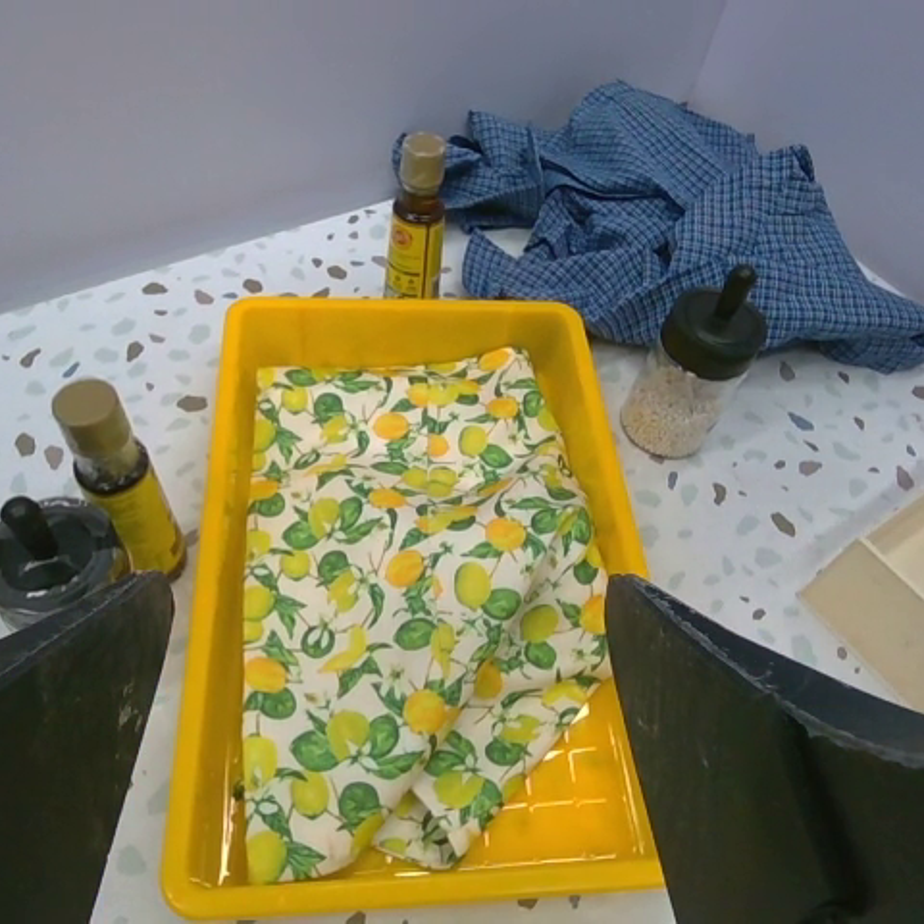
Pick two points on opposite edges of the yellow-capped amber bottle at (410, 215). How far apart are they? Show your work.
True span ≈ 3.4 cm
Endpoints: (392, 214), (442, 218)
Span in the image = √((442 − 392)² + (218 − 214)²) = 50 px
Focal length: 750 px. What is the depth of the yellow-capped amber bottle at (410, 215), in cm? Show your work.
Depth = focal length × true span ÷ span in the image = 750 × 3.4 ÷ 50 = 51.0 cm
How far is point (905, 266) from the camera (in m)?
0.73
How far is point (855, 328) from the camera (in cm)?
56.1
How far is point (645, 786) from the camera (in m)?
0.12
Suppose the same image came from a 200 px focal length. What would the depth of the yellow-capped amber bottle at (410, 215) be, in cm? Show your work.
Depth = focal length × true span ÷ span in the image = 200 × 3.4 ÷ 50 = 13.6 cm
